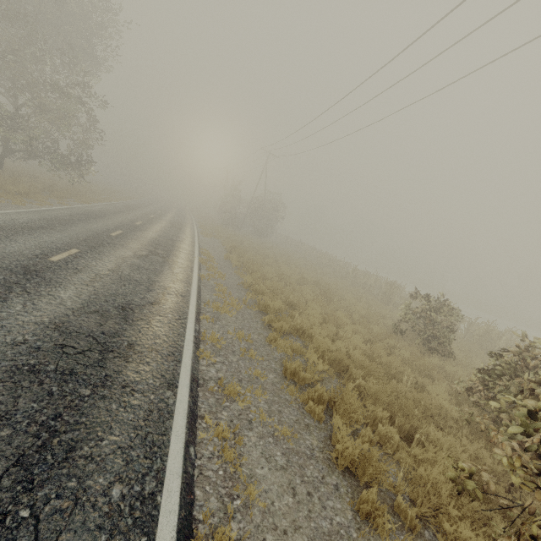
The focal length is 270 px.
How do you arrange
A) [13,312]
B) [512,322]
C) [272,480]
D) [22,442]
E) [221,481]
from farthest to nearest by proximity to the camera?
[512,322], [13,312], [272,480], [221,481], [22,442]

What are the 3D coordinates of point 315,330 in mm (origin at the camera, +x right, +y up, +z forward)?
(1375, -1838, 8227)

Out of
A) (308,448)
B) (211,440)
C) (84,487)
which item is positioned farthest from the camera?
(308,448)

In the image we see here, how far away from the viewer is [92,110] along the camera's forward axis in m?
17.3

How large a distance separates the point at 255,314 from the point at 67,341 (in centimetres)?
531

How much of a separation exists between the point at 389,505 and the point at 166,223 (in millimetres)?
20904

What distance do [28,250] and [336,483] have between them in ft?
28.3

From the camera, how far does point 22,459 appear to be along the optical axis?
8.06ft

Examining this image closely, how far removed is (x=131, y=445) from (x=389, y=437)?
4057 mm

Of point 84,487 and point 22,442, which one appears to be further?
point 22,442

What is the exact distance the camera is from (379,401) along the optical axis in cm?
561

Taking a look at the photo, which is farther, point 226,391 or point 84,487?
point 226,391

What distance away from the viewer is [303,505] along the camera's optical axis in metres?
3.13

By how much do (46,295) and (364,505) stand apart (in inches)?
244

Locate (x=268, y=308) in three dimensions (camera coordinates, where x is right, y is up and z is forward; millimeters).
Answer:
(-69, -1255, 8828)

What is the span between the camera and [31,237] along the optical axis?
8.06 m

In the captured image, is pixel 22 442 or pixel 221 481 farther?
pixel 221 481

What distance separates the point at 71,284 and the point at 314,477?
19.8ft

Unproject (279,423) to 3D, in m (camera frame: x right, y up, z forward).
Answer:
(0.14, -2.43, 4.29)

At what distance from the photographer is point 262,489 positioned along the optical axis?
316 centimetres

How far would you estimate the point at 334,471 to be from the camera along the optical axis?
3.75 meters

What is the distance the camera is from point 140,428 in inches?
126

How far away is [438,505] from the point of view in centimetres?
353
